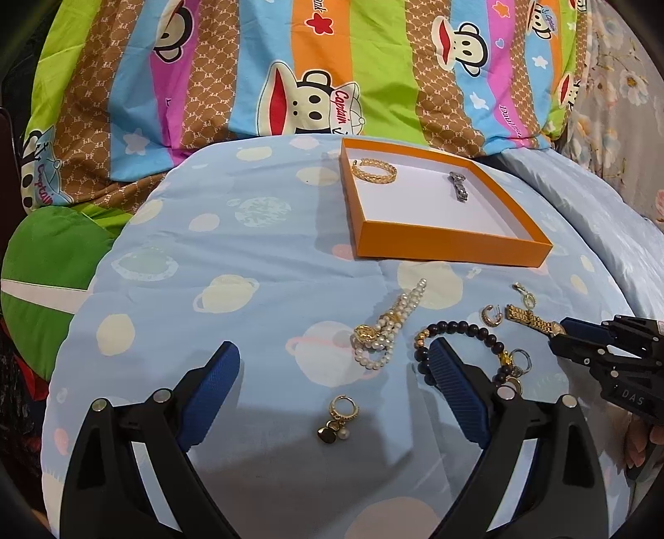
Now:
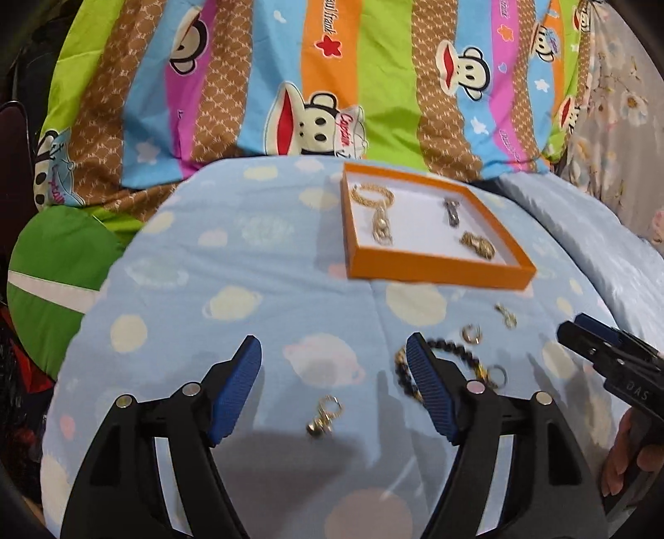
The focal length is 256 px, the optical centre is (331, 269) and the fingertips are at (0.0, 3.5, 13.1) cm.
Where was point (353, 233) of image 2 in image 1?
[358, 207]
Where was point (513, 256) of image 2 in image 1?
[526, 230]
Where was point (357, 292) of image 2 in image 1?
[365, 273]
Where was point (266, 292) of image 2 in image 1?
[263, 279]
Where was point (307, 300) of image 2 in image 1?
[310, 285]
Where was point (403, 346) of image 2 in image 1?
[421, 332]
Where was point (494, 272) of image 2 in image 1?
[508, 247]
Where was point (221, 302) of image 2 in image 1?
[214, 293]
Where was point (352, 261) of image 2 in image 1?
[358, 238]
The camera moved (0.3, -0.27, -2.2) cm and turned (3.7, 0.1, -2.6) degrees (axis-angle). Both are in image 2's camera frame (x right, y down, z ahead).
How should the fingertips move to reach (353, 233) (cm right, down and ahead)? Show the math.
Same point in image 1: (358, 207)
Lens distortion: small
With the camera's turn undone = (358, 207) rotated by (-3.7, -0.1, 2.6) degrees = (360, 226)
Disparity in x = 360 - 353 = 7 px, too small to triangulate
Estimated depth ≈ 21.5 cm
Right of the camera = (x - centre x) · depth / focal length = (353 - 331) · 21.5 / 256 = 1.8 cm
Down from the camera = (y - centre y) · depth / focal length = (233 - 269) · 21.5 / 256 = -3.0 cm
From the fingertips = (right, down, depth) - fingertips = (1.8, -3.0, 21.5) - (0.0, 3.5, 13.1) = (1.8, -6.5, 8.4) cm
If I closed now, would that point be between the fingertips? no
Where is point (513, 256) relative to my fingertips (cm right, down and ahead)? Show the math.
Same point in image 1: (526, 230)
Lens distortion: too large to triangulate
Estimated depth ≈ 25.1 cm
Right of the camera ≈ 22.0 cm
Down from the camera ≈ -1.6 cm
From the fingertips = (right, down, depth) - fingertips = (22.0, -1.6, 25.1) - (0.0, 3.5, 13.1) = (22.0, -5.1, 12.0) cm
If I closed now, would that point be between the fingertips? no
